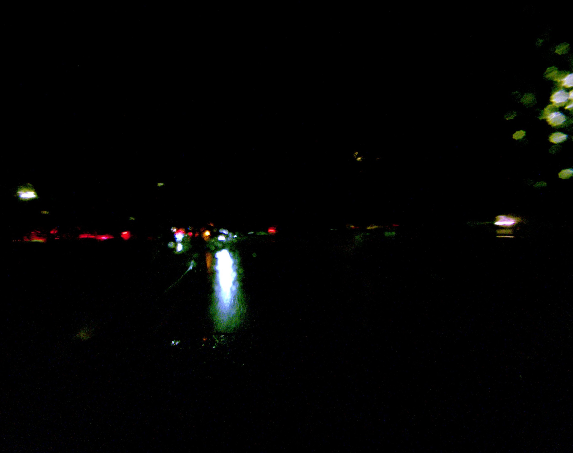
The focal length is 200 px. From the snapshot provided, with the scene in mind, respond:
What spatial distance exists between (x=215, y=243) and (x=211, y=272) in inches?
336

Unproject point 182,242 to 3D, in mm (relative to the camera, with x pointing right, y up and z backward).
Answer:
(-14071, -1768, -26908)

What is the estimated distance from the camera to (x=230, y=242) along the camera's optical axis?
16075mm

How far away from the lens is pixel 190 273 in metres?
7.56

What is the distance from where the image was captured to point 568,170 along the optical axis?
32.6 m

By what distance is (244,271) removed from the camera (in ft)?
25.1

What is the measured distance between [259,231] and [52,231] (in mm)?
26890

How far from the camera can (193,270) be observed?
8.34m

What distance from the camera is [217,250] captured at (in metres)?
15.2

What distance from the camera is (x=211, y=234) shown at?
16249 mm

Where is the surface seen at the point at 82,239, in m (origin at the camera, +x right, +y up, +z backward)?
(-8.54, -0.45, -8.39)

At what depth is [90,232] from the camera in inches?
310

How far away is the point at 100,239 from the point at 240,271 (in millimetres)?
6668

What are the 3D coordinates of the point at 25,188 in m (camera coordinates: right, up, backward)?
(-8.28, 1.28, -6.36)

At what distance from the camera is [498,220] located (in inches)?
1092

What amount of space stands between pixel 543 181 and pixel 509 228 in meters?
22.0

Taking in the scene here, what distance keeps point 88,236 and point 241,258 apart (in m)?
6.24
